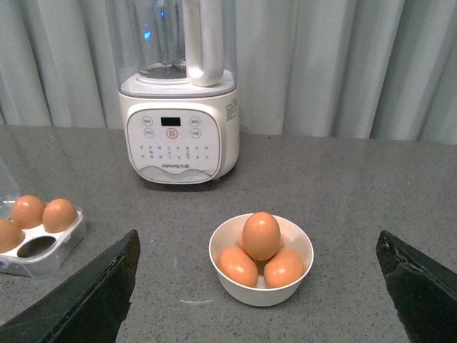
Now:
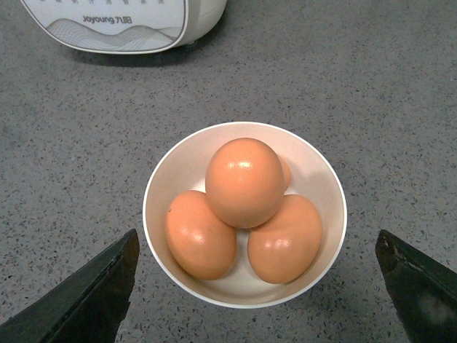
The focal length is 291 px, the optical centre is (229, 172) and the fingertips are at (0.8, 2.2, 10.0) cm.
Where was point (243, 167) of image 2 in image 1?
[261, 224]
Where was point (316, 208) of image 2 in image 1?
[297, 252]
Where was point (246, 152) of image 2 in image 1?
[262, 217]
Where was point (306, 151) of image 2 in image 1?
[291, 227]
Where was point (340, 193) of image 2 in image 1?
[309, 243]
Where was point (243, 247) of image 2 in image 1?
[261, 272]
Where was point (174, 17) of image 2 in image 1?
[212, 165]
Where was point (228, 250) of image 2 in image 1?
[253, 272]
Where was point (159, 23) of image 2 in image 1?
[203, 167]
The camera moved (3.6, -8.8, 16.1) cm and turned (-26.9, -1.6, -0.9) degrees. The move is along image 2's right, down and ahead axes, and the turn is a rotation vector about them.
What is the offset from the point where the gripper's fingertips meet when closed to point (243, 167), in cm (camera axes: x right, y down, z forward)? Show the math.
In image 1: (261, 224)
Lens distortion: small
With the camera's turn undone = (261, 224) rotated by (26.9, 1.6, 0.9) degrees = (271, 85)
Disparity in y = 85 − 167 = -82 px
Pixels from centre = 85 − 172 = -87 px
Depth = (focal length × move down − pixels from centre × move ahead) / disparity = (291 × (-8.8) − (-87) × 16.1) / (-82) = (-2560.8 − (-1400.7)) / (-82) = -1160.1 / (-82) = 14.1 cm
Right of the camera = (x − centre x) × depth / focal length = (243 − 229) × 14.1 / 291 = 0.7 cm
Down from the camera = (y − centre y) × depth / focal length = (167 − 172) × 14.1 / 291 = -0.2 cm
Offset = (right, down, depth) − fingertips = (0.7, -0.2, 14.1) − (0.8, 2.2, 10.0) = (-0.1, -2.4, 4.1) cm
Between the fingers? no
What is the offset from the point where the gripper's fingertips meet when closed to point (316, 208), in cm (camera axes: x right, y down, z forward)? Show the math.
In image 1: (297, 252)
Lens distortion: small
With the camera's turn undone = (297, 252) rotated by (26.9, 1.6, 0.9) degrees = (304, 114)
Disparity in y = 114 − 208 = -94 px
Pixels from centre = 114 − 172 = -58 px
Depth = (focal length × move down − pixels from centre × move ahead) / disparity = (291 × (-8.8) − (-58) × 16.1) / (-94) = (-2560.8 − (-933.8)) / (-94) = -1627 / (-94) = 17.3 cm
Right of the camera = (x − centre x) × depth / focal length = (316 − 229) × 17.3 / 291 = 5.2 cm
Down from the camera = (y − centre y) × depth / focal length = (208 − 172) × 17.3 / 291 = 2.1 cm
Offset = (right, down, depth) − fingertips = (5.2, 2.1, 17.3) − (0.8, 2.2, 10.0) = (4.4, -0.1, 7.3) cm
Between the fingers? no
